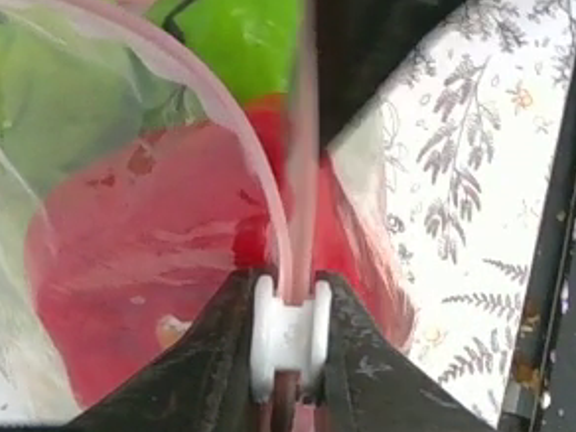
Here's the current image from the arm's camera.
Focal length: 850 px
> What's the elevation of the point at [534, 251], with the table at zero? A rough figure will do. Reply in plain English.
Its height is 0.00 metres.
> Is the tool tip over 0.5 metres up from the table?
No
